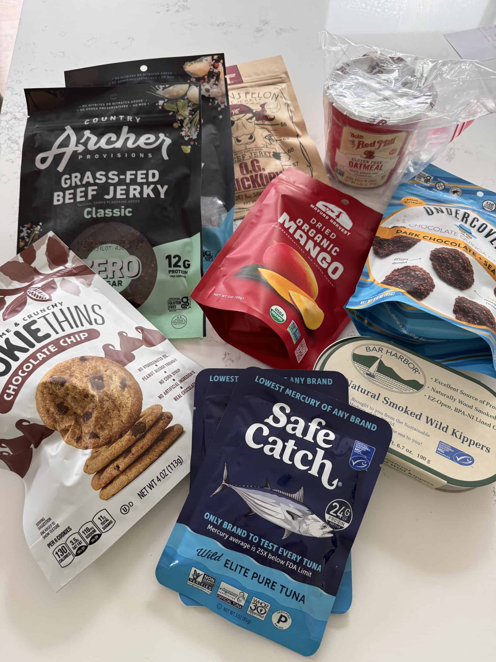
Give me the range from the camera to the foil lid at column 379, row 90. Roughly is fine. Write numbers in words.
Answer: twenty inches
What is the distance between the camera and the red mango pouch at column 288, row 271? Roughly is fine. Write numbers in words.
Answer: twenty inches
How much length does the foil lid at column 379, row 90 have? Roughly is fine. Write numbers in words.
Answer: three inches
Planning a pinch grasp on the red mango pouch at column 288, row 271: how wide is it? Roughly is fine. Write numbers in words.
Answer: four inches
If I drew a straight line from the foil lid at column 379, row 90 to the red mango pouch at column 288, row 271, how long would it be? Roughly is fine. Write numbers in words.
Answer: six inches
